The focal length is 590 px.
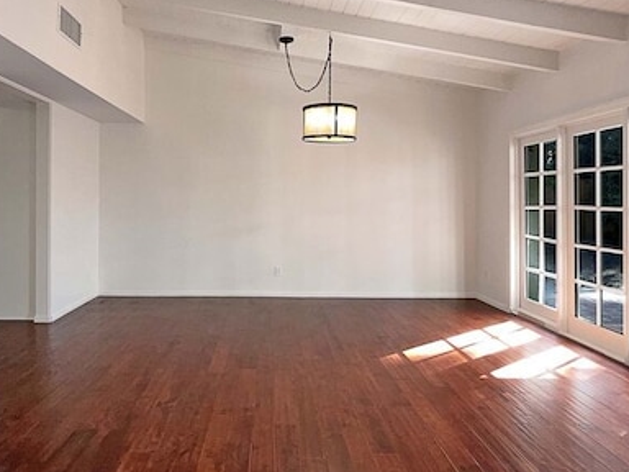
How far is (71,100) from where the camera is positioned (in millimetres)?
5572

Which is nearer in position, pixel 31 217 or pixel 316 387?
pixel 316 387

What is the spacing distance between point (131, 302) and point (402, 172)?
3.73 meters

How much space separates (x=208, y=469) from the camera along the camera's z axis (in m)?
2.84

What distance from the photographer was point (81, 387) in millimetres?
3944

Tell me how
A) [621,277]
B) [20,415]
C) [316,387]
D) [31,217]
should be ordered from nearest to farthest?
[20,415]
[316,387]
[621,277]
[31,217]

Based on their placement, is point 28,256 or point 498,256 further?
point 498,256

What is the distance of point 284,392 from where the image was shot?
398cm

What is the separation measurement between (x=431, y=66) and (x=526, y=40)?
1.48 meters

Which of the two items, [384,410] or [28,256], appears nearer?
[384,410]

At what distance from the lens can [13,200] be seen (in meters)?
5.89

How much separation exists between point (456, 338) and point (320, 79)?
11.8ft

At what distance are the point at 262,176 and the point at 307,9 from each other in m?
2.63

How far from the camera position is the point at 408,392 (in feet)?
13.3

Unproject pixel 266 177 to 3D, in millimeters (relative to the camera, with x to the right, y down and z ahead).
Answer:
(-625, -752, 7476)

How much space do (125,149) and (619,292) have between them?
5.55 m

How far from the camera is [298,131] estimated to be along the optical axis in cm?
743

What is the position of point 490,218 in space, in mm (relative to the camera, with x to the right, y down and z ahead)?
(2107, -231, 7339)

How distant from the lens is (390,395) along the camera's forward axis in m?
3.98

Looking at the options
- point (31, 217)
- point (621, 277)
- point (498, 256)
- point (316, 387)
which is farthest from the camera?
point (498, 256)

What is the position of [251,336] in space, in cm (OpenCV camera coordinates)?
(-59, 91, 549)

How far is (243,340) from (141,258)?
2656 millimetres

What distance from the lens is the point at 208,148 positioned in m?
7.36
